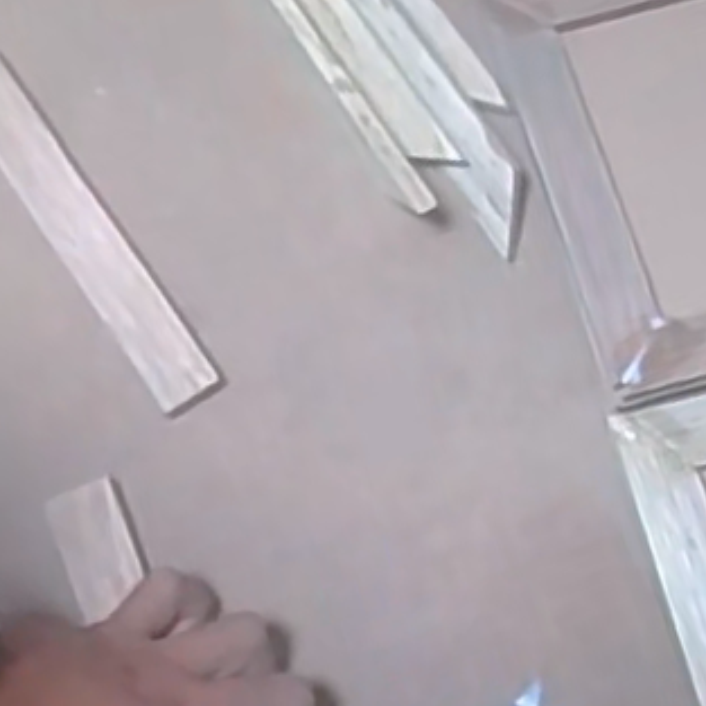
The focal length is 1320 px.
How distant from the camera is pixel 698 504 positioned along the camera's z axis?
53.4 cm

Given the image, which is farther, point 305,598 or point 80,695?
point 305,598

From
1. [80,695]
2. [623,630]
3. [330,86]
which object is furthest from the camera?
[330,86]

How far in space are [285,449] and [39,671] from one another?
0.146 m

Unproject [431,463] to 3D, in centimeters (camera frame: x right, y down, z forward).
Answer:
(3.4, 4.7, 56.7)

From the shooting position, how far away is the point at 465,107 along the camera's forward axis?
1.989ft

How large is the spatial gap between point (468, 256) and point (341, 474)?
113mm

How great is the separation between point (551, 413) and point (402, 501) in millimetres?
74

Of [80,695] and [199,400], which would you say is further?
[199,400]

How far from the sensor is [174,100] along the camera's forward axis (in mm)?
618

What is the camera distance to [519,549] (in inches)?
21.70

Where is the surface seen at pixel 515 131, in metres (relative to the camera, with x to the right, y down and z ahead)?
(0.076, -0.103, 0.608)

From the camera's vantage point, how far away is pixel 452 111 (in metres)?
0.603

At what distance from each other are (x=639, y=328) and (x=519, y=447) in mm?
72

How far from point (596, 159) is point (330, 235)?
12.8 centimetres

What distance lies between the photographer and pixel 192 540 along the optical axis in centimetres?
56.0

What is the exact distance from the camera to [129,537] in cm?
55.5

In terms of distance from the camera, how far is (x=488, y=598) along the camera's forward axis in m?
0.548

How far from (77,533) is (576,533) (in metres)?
0.205

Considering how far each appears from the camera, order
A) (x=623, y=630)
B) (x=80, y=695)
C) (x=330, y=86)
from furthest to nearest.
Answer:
(x=330, y=86)
(x=623, y=630)
(x=80, y=695)

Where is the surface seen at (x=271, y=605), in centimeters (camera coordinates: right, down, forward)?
(-3.3, 10.4, 55.3)

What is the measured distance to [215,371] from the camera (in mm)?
580

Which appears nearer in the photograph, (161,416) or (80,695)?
(80,695)
